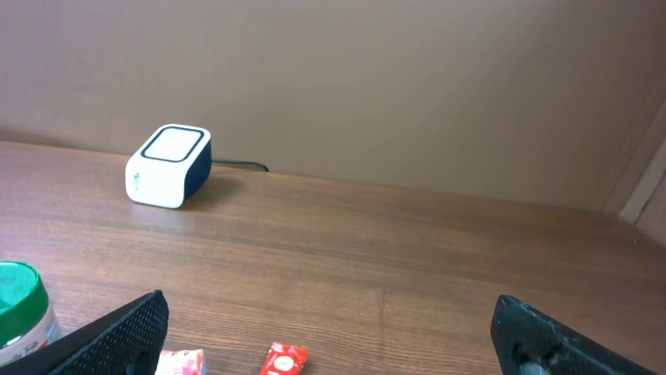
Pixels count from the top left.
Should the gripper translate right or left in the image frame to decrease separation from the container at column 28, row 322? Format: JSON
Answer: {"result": "left"}
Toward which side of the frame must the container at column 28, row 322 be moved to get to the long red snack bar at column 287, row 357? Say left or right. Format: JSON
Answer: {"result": "right"}
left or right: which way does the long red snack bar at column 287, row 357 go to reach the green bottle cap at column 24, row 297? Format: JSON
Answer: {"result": "left"}
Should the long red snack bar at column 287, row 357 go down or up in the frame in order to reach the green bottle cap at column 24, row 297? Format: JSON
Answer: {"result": "up"}
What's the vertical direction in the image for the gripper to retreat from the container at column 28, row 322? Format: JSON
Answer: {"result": "up"}
